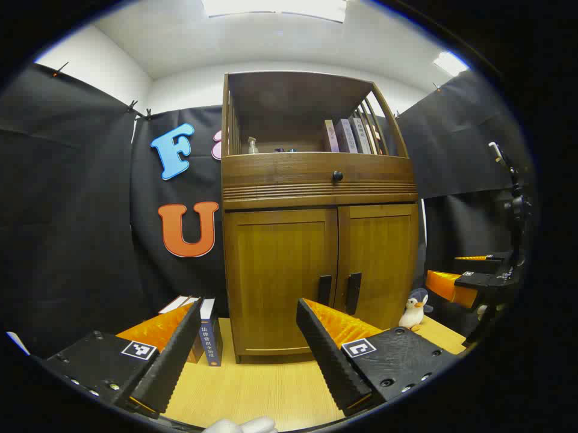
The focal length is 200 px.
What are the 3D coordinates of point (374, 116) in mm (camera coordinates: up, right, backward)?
(432, 357, -603)

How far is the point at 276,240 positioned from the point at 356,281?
9.52 inches

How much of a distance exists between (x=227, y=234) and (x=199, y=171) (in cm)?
59.7

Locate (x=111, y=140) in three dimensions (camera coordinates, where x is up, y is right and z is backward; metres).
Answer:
(0.435, -0.817, -0.553)

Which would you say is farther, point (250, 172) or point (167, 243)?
point (167, 243)

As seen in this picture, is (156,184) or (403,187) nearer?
(403,187)

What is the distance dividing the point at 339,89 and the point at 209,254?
3.272 feet

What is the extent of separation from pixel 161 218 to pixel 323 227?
2.562 ft

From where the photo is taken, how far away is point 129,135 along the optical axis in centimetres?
67.4

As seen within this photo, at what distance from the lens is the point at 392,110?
110.6 cm

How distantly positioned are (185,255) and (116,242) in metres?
0.35

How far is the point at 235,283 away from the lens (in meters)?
0.43

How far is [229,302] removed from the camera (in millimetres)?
425

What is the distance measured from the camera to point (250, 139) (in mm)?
736

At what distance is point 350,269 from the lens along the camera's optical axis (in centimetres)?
46.1

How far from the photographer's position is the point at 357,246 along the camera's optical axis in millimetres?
463

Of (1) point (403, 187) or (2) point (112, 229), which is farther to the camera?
(2) point (112, 229)

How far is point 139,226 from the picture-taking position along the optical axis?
0.74 m

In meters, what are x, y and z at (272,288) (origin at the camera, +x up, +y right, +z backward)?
(-0.201, -0.034, -0.439)

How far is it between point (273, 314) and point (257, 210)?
307mm

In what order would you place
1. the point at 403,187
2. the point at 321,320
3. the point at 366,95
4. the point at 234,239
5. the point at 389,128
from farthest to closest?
the point at 366,95, the point at 389,128, the point at 403,187, the point at 234,239, the point at 321,320

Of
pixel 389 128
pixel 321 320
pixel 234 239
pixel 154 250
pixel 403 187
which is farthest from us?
pixel 154 250

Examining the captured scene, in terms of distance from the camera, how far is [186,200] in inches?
32.59
